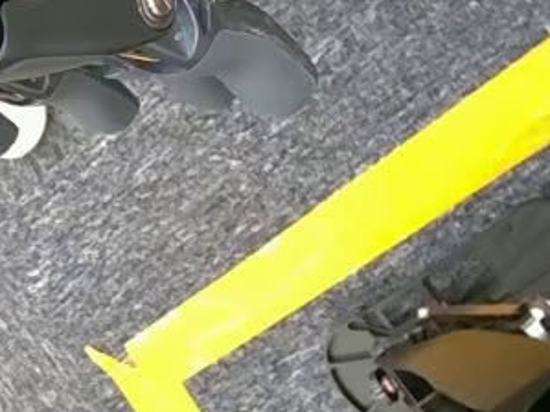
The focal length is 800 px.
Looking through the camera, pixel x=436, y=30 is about 62.6 cm away.
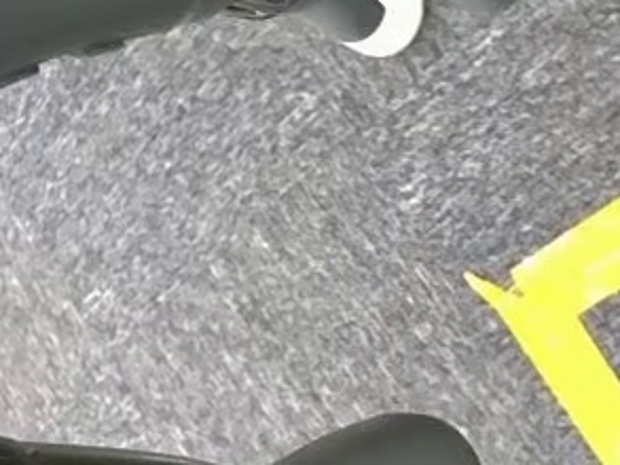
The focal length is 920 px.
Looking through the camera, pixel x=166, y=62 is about 92.7 cm away.
